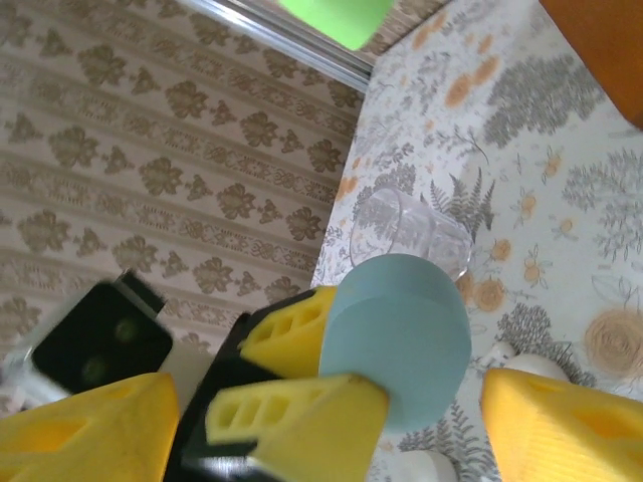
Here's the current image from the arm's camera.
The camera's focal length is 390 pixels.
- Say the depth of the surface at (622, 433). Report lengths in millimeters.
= 69
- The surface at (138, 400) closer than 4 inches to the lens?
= yes
